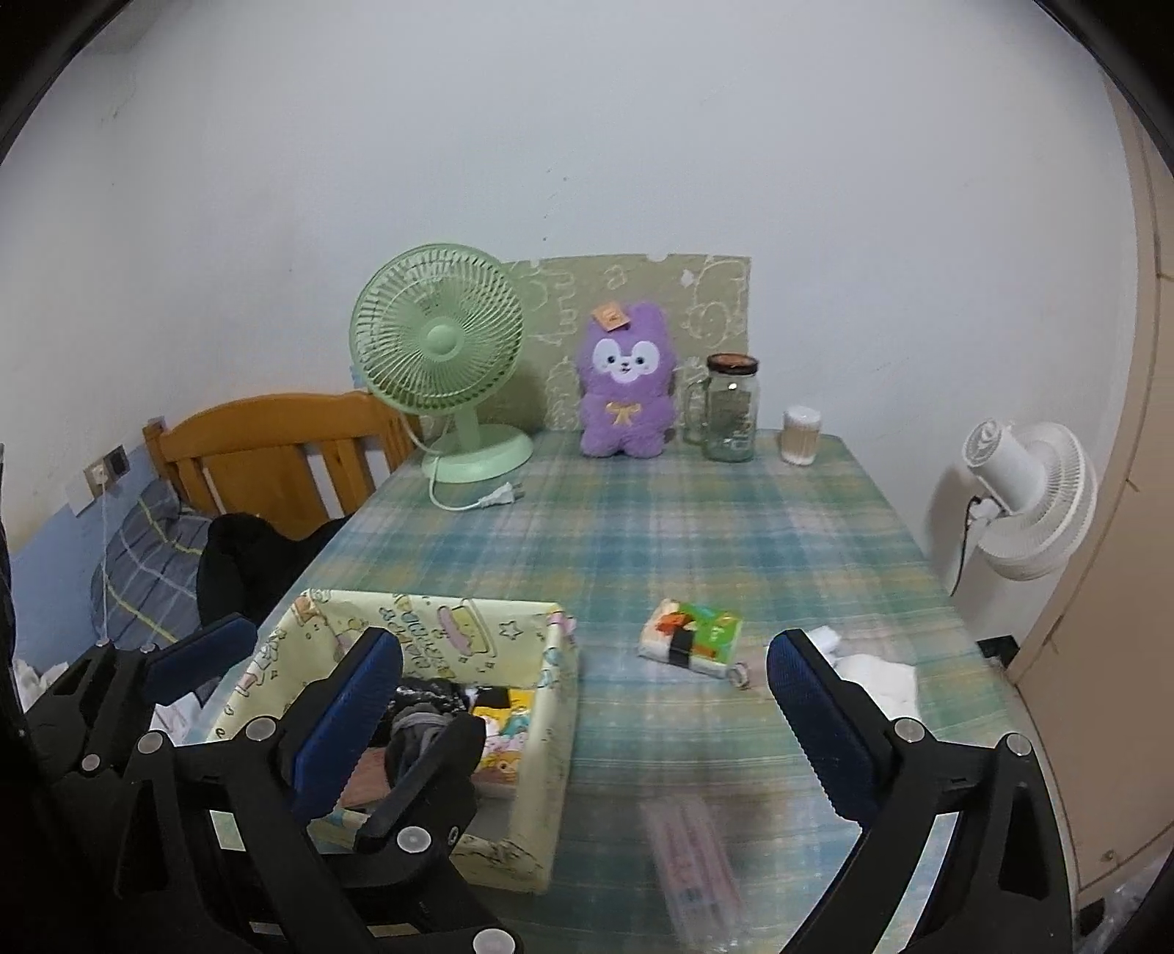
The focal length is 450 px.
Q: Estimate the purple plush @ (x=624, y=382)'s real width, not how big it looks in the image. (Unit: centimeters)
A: Probably around 13 cm.
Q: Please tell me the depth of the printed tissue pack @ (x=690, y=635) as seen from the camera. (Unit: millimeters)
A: It's 326 mm away.
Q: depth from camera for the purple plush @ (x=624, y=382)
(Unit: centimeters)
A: Approximately 60 cm.
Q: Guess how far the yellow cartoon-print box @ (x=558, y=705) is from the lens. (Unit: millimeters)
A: Roughly 217 mm from the viewpoint.
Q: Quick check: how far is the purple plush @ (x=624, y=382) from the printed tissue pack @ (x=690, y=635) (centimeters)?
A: Around 38 cm.
